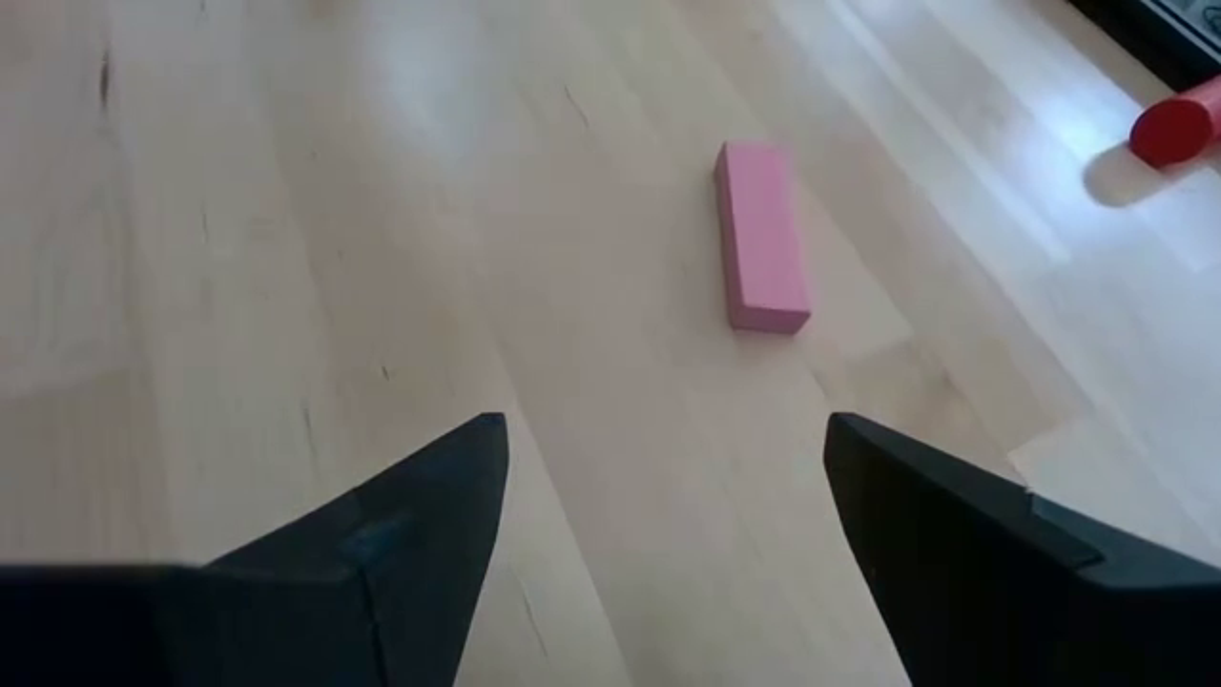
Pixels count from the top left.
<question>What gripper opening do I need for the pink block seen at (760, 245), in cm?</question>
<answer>Approximately 2.6 cm</answer>
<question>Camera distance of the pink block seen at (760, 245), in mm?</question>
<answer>Approximately 212 mm</answer>
